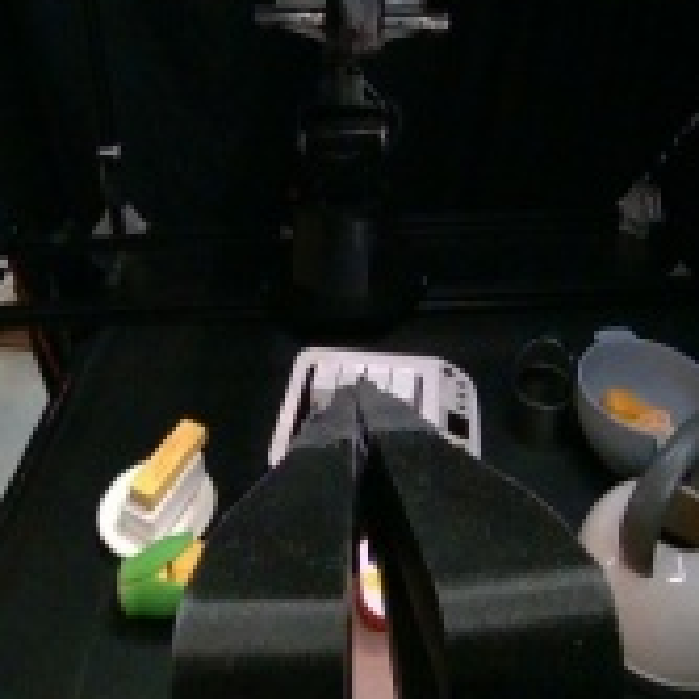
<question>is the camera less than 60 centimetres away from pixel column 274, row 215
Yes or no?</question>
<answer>no</answer>
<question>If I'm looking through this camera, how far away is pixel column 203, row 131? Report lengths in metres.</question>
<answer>It's about 0.906 metres away.</answer>
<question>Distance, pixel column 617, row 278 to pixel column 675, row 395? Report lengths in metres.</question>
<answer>roughly 0.239 metres</answer>
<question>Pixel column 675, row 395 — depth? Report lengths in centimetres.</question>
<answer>Pixel column 675, row 395 sits about 61.2 centimetres away.</answer>
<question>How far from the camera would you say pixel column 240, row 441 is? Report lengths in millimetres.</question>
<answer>Its depth is about 642 millimetres.</answer>
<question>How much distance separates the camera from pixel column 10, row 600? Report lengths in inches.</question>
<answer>Close to 19.8 inches.</answer>
